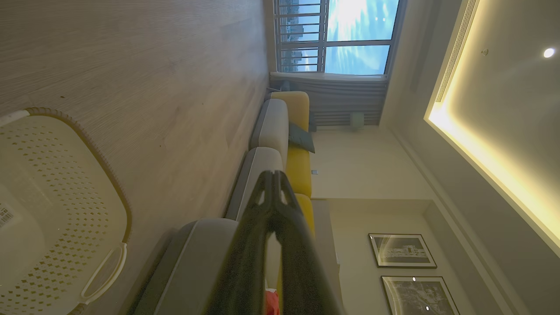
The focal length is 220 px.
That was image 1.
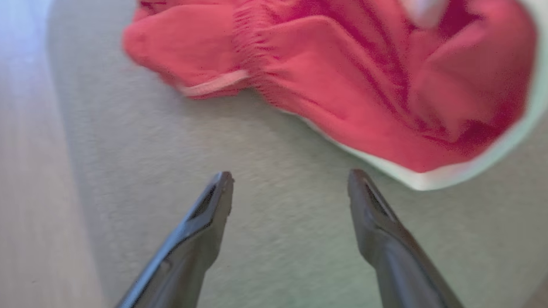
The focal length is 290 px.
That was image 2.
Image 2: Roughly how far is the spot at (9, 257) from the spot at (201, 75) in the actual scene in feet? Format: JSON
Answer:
{"value_ft": 1.8}
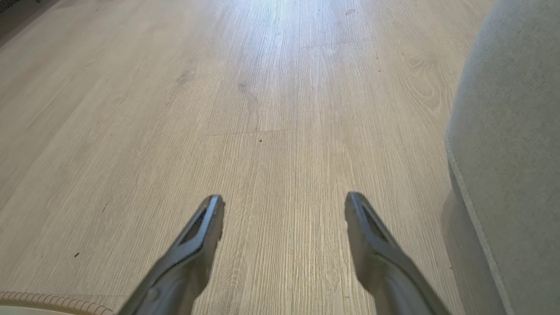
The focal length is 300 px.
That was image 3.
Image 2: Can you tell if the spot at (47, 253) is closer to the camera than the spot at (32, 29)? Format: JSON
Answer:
{"value": true}
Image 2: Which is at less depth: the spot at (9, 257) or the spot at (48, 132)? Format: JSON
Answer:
{"value": "spot at (9, 257)"}
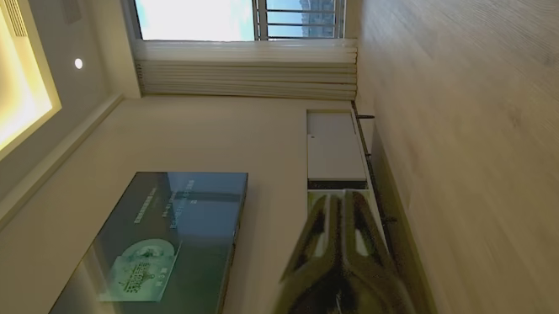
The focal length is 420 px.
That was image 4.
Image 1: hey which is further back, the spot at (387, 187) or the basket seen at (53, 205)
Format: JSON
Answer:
{"value": "spot at (387, 187)"}
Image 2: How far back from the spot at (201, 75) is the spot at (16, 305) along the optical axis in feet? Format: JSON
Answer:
{"value_ft": 0.9}
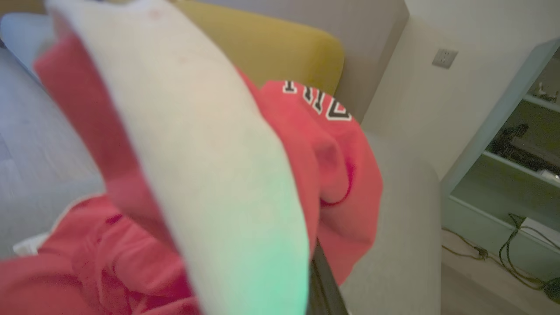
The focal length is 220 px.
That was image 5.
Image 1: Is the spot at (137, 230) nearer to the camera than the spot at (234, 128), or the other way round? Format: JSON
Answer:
{"value": "spot at (137, 230)"}
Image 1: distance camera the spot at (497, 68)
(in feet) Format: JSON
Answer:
{"value_ft": 7.7}
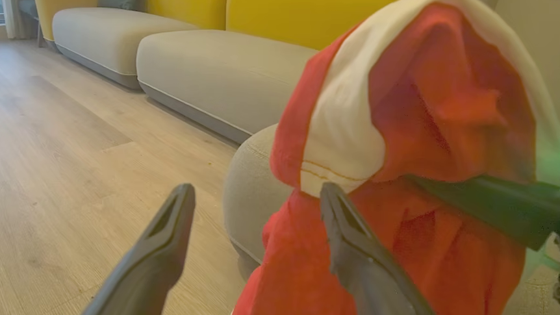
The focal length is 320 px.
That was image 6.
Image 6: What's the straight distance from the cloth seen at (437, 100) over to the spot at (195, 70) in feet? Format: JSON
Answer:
{"value_ft": 4.3}
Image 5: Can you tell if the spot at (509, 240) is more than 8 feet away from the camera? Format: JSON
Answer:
{"value": false}
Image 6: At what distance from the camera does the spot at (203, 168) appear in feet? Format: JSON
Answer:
{"value_ft": 3.8}
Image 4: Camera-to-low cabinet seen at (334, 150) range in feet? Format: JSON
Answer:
{"value_ft": 7.9}
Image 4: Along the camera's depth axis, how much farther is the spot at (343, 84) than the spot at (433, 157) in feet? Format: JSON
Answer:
{"value_ft": 7.5}
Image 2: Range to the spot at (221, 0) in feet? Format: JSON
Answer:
{"value_ft": 0.5}
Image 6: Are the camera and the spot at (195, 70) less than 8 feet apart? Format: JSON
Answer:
{"value": true}
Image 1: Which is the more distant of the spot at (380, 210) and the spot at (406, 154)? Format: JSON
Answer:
{"value": "spot at (406, 154)"}
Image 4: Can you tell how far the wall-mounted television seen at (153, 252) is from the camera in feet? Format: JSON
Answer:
{"value_ft": 7.6}
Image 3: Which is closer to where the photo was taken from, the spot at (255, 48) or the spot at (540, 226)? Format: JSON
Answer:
{"value": "spot at (540, 226)"}
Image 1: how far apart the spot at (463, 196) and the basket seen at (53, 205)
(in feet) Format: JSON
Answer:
{"value_ft": 11.0}
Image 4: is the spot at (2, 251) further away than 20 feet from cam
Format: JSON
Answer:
{"value": false}
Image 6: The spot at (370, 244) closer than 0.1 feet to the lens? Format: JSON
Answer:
{"value": false}
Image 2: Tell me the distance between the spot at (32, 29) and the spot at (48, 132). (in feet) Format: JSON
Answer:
{"value_ft": 1.6}
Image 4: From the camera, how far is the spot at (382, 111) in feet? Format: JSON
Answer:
{"value_ft": 8.6}
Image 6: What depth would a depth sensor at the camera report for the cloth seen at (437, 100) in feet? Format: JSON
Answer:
{"value_ft": 0.5}
